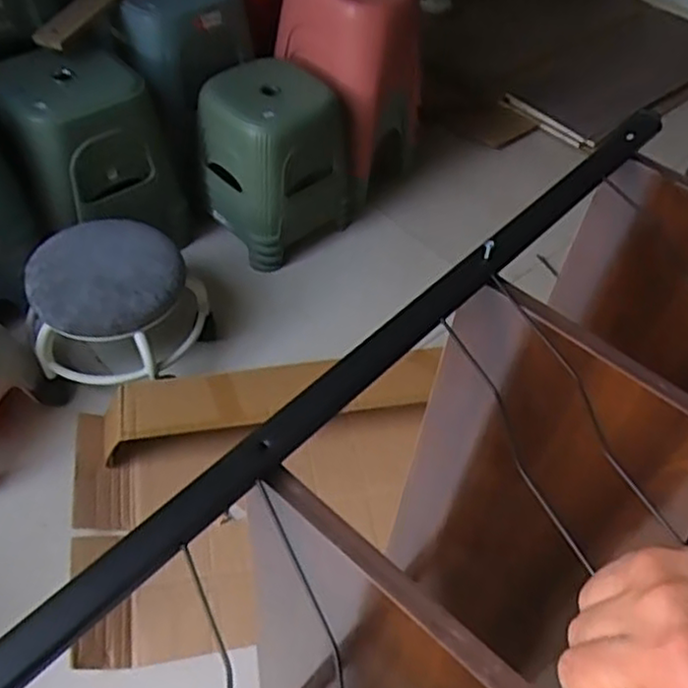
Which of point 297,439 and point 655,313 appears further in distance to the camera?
point 655,313

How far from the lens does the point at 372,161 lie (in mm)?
1769

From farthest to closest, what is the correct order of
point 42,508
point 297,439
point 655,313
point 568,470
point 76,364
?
1. point 76,364
2. point 42,508
3. point 655,313
4. point 568,470
5. point 297,439

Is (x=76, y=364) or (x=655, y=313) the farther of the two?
(x=76, y=364)

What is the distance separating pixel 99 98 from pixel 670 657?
1366 millimetres

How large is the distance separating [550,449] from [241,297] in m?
1.116

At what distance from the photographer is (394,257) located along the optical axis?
182.0cm

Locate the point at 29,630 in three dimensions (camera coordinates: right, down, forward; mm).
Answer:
(-145, 132, 320)

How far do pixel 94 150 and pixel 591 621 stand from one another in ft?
4.327

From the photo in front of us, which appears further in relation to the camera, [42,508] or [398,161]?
[398,161]

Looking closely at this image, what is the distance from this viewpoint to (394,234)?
1829 millimetres

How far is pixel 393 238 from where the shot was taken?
1827mm

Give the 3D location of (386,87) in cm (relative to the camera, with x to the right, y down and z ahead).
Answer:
(10.0, -60.6, 163.0)

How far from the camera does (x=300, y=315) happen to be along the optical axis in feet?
5.378

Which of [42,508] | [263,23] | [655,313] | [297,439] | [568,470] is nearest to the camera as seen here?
[297,439]

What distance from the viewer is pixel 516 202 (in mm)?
1971

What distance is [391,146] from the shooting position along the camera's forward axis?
1762 millimetres

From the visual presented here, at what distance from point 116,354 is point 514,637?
98.1 centimetres

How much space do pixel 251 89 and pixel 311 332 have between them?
1.821 ft

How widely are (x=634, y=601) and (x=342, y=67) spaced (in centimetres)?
151.4

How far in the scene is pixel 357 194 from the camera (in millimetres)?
1785

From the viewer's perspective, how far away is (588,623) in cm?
29.0

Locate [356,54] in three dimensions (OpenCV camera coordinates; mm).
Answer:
(29, -651, 1555)
